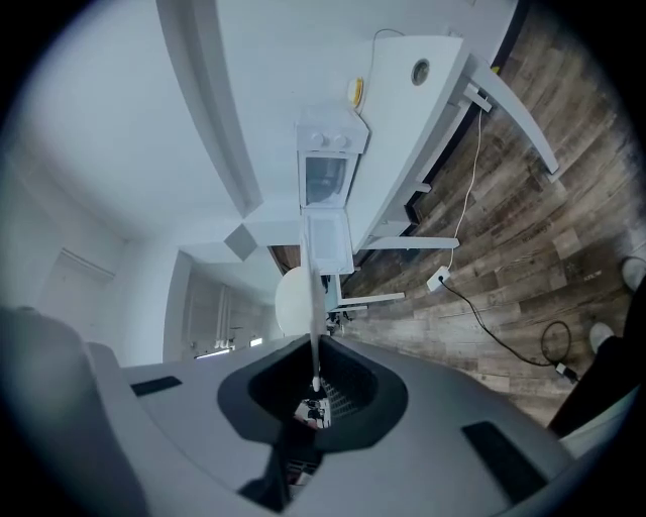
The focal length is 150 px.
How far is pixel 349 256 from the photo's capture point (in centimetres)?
73.5

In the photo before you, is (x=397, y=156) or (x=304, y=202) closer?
(x=397, y=156)

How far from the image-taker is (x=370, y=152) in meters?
0.460

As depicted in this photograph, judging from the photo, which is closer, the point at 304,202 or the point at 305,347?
the point at 305,347

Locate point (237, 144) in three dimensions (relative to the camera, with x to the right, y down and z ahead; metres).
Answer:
(-0.492, -0.652, 0.687)

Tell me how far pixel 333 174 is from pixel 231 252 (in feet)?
3.434

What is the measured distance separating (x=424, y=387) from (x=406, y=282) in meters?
1.598

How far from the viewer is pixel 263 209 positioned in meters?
1.132

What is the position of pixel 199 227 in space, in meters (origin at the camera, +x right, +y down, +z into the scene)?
(-1.003, -0.249, 1.022)

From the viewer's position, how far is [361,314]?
2.597 m

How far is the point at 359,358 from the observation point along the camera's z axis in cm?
7.1

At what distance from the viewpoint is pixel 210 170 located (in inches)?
25.69

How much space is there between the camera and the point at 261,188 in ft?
3.327

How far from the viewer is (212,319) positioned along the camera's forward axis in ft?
8.776

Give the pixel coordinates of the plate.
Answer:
(292, 302)

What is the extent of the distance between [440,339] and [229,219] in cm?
190.7

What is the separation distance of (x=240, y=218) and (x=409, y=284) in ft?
5.278

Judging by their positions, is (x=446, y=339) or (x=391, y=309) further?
(x=391, y=309)
